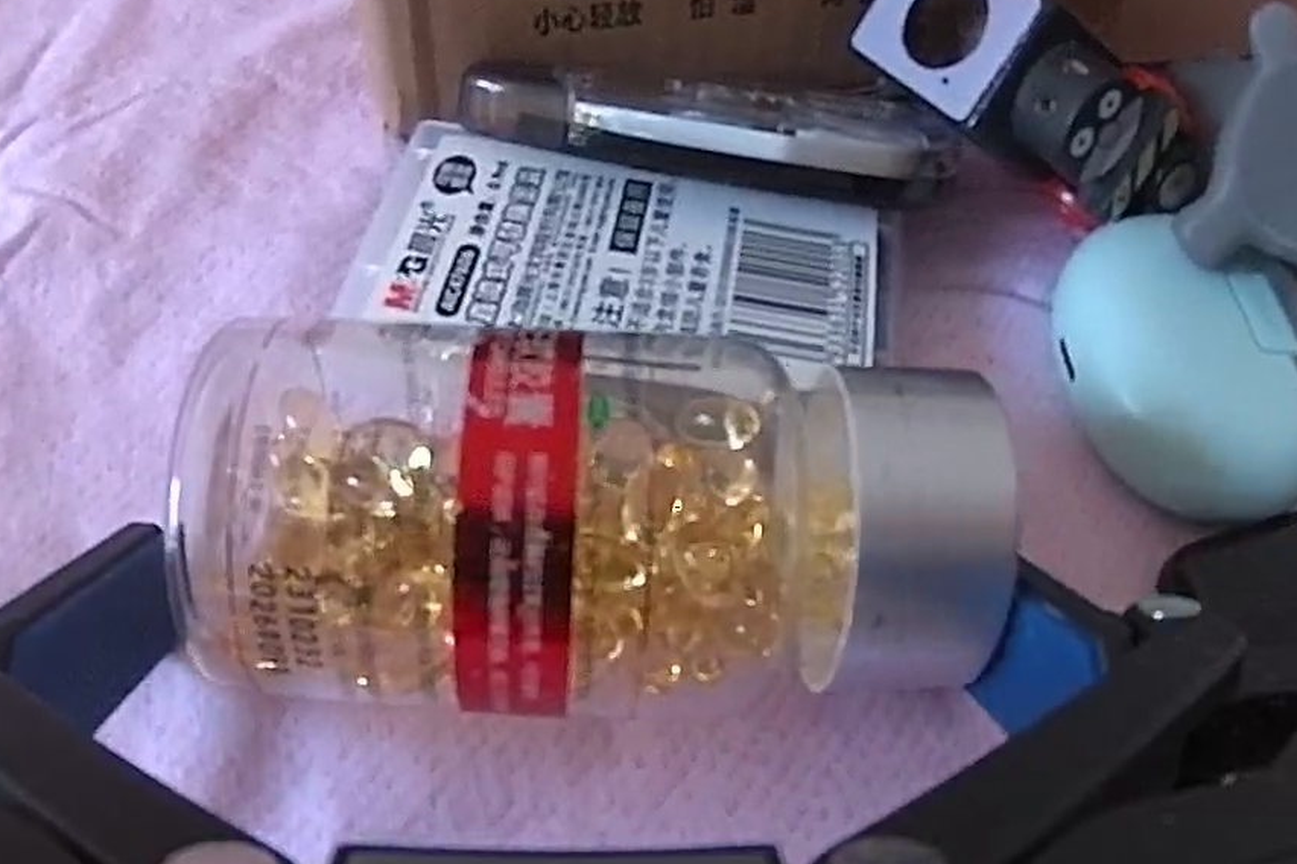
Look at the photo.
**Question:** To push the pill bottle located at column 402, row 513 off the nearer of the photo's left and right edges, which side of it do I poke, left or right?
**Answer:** Right.

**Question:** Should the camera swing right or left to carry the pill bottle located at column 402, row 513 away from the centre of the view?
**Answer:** Right.

